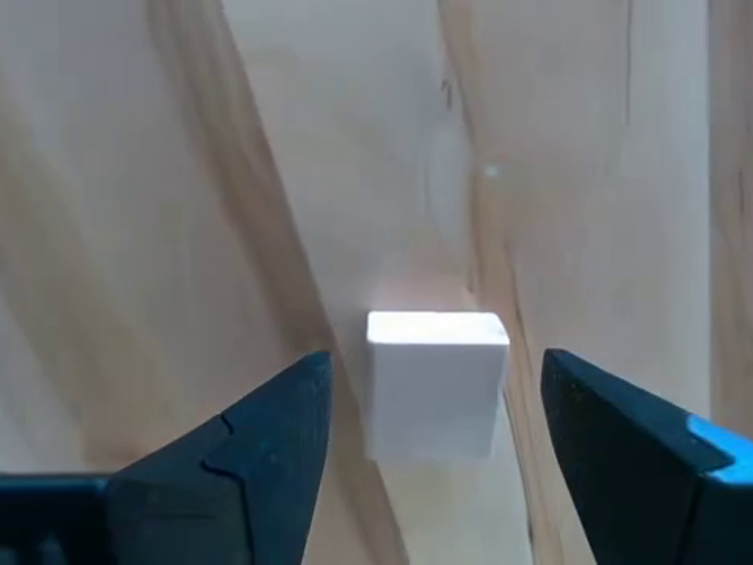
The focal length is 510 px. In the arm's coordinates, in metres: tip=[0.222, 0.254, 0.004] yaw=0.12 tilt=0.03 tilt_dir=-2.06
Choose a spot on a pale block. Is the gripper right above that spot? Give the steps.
Pale block: pixel (430, 385)
Where the gripper would land: (443, 371)
Error right in the picture: about -0.002 m
Error up in the picture: about -0.004 m
Picture right, in the arm's axes = (cos(yaw), sin(yaw)) = (cos(0.12), sin(0.12)) = (0.993, 0.120)
Picture up, in the arm's axes = (-sin(yaw), cos(yaw)) = (-0.120, 0.993)
Move = error right * picture right + error up * picture up = -0.002 * (0.993, 0.120) + (-0.004) * (-0.120, 0.993) = (-0.002, -0.004) m
New position = tip + move = (0.222, 0.254) + (-0.002, -0.004) = (0.220, 0.250) m
Distance to move = sqrt((-0.002)^2 + (-0.004)^2) = 0.004 m
Lined up (within 0.02 m)? 0.004 < 0.02, so yes
